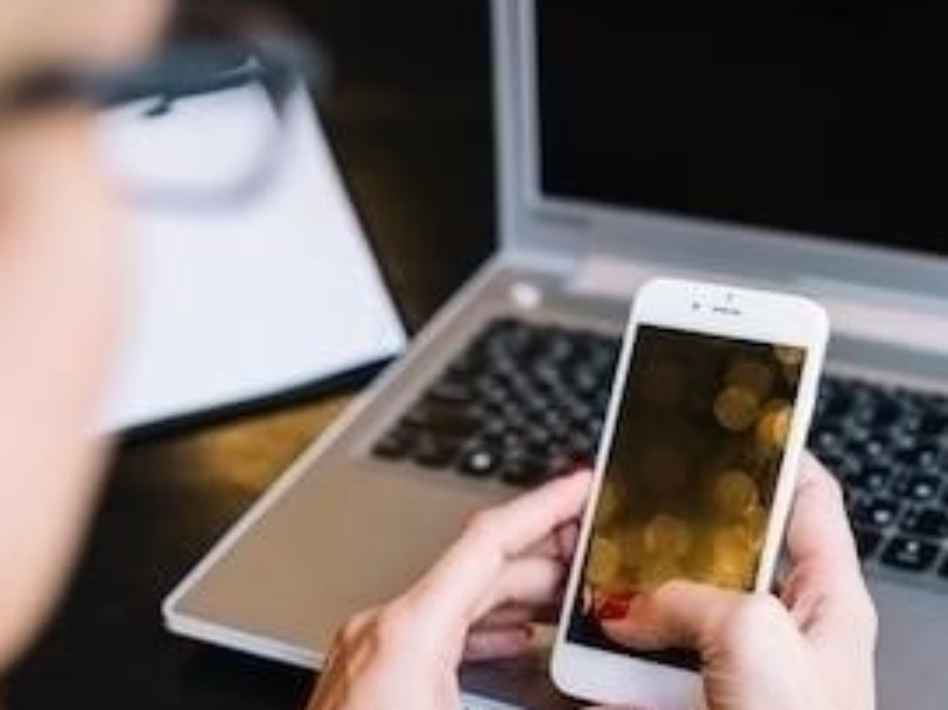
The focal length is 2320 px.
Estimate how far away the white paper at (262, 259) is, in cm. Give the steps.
Endpoints: (108, 422), (395, 306)
Physical size ≈ 14.2 cm
Apparent size = √((395 − 108)² + (422 − 306)²) = 310 px
Depth = focal length × physical size ÷ apparent size = 2320 × 14.2 ÷ 310 = 106.3 cm
